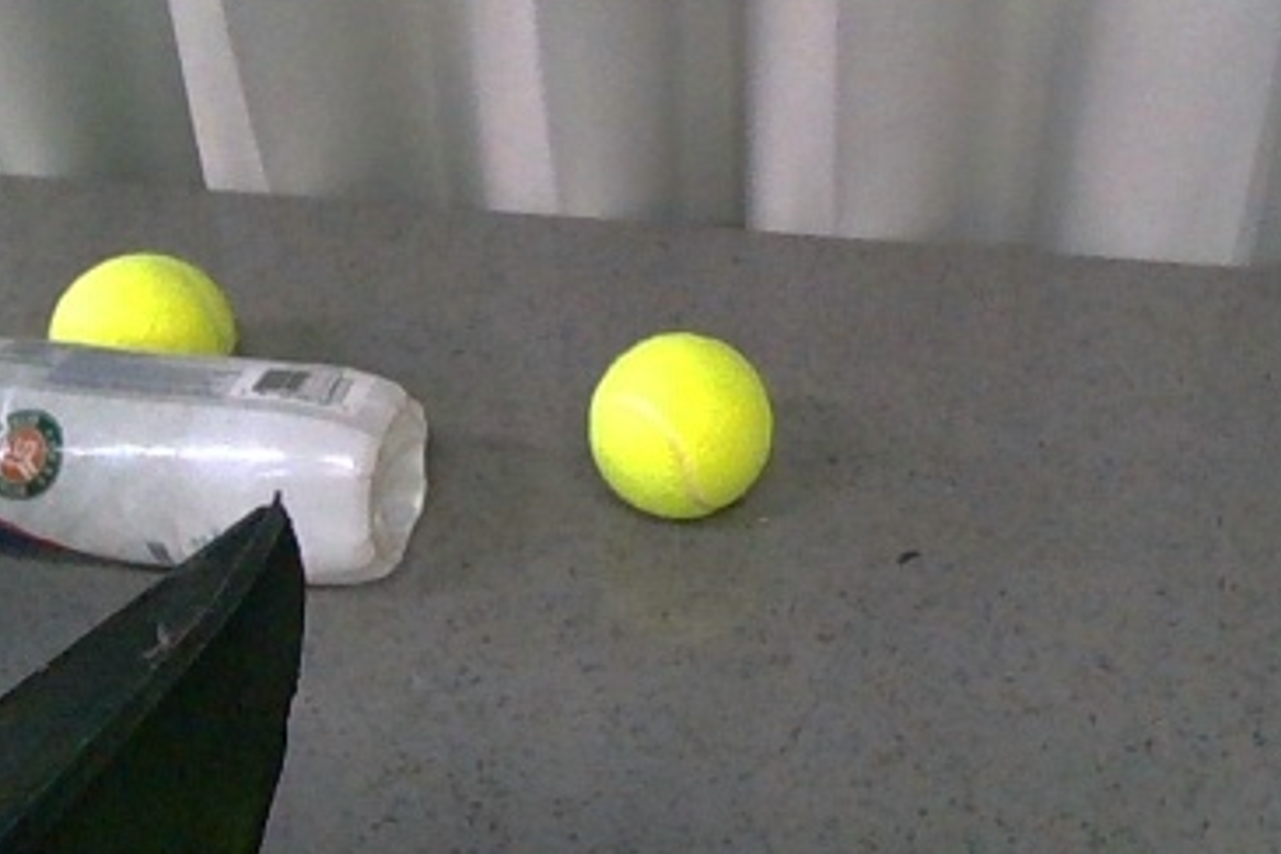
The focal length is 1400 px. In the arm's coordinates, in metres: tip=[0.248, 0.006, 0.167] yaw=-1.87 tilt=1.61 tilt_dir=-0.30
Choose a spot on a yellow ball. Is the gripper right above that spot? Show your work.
Yellow ball: pixel (680, 411)
Where the gripper would land: below the image
Gap right in the image ≈ -0.040 m
Gap up in the image ≈ 0.338 m
Image right, in the arm's axes = (cos(yaw), sin(yaw)) = (cos(-1.87), sin(-1.87)) = (-0.295, -0.956)
Image up, in the arm's axes = (-sin(yaw), cos(yaw)) = (0.956, -0.295)
Move = gap right * image right + gap up * image up = -0.040 * (-0.295, -0.956) + 0.338 * (0.956, -0.295) = (0.335, -0.061) m
Goal = tip + move = (0.248, 0.006) + (0.335, -0.061) = (0.583, -0.055) m
Distance to move = sqrt(0.335^2 + (-0.061)^2) = 0.341 m
Lined up (within 0.02 m)? 0.341 >= 0.02, so no
